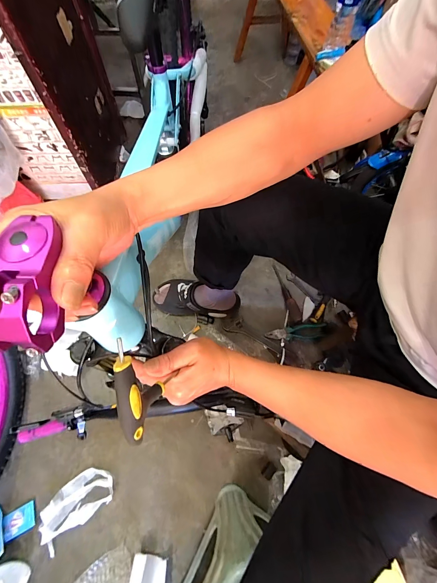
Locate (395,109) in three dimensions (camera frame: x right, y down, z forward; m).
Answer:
(0.167, -0.174, 0.244)

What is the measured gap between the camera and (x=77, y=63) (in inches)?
29.58

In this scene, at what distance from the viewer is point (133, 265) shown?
1.098 feet

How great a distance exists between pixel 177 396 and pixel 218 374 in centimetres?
5.9

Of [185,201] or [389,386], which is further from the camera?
[389,386]

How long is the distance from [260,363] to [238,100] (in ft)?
5.054

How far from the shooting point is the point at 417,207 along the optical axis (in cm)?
28.0

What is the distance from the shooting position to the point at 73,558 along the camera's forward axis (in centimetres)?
67.4

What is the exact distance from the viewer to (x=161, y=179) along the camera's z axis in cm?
25.7

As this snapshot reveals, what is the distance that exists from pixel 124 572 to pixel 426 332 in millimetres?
797

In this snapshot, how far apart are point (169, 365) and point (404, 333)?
13.04 inches

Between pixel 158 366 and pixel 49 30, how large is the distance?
2.969 ft

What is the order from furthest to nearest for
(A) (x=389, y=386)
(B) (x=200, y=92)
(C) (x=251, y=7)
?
(C) (x=251, y=7), (B) (x=200, y=92), (A) (x=389, y=386)

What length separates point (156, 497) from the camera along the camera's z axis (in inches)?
27.61

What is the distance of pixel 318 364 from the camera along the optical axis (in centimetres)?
82.8

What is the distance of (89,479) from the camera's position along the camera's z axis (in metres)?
0.711

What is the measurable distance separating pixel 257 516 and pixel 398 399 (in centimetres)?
49.7

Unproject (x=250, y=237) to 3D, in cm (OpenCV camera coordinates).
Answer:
(5.4, -9.7, 45.5)

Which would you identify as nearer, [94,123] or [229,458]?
[229,458]

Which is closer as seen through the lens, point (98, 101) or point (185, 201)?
point (185, 201)

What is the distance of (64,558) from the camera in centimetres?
67.3

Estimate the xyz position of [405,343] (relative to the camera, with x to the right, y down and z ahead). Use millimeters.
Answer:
(270, 70, 405)

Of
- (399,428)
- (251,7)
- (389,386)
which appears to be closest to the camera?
(399,428)
